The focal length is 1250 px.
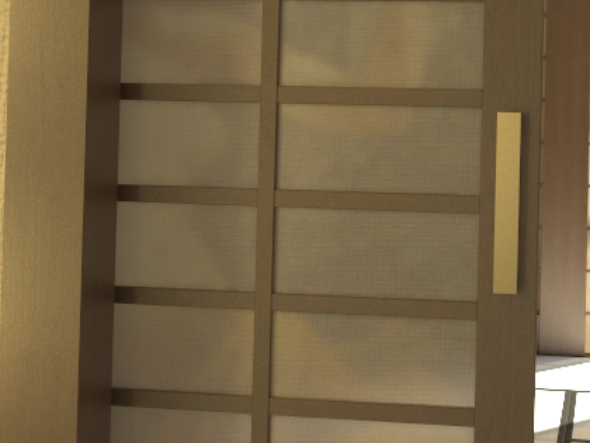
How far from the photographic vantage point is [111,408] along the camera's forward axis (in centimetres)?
229

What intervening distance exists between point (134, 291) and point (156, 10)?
1.64 feet

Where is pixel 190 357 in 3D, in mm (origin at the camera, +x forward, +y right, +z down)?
(2248, -181, 237)

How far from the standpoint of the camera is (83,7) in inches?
81.3

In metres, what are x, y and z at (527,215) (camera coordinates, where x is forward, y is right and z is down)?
(2.08, 0.39, -0.01)

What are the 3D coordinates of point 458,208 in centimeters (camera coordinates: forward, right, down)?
(211, 28, -2)

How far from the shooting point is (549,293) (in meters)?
7.14

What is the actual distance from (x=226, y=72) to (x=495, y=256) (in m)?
0.57

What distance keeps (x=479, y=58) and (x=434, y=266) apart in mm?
364

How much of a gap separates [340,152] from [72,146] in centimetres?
45

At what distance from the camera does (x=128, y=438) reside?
2287 mm

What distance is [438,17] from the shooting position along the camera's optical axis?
210 centimetres

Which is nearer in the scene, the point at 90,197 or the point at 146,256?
the point at 90,197

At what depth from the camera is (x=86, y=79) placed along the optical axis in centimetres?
207

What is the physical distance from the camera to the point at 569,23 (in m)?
7.02

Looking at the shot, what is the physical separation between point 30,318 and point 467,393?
74cm

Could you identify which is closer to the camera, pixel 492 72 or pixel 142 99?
pixel 492 72

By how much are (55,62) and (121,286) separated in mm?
428

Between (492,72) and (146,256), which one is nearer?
(492,72)

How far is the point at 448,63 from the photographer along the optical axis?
210 cm

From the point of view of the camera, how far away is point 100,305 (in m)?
2.17
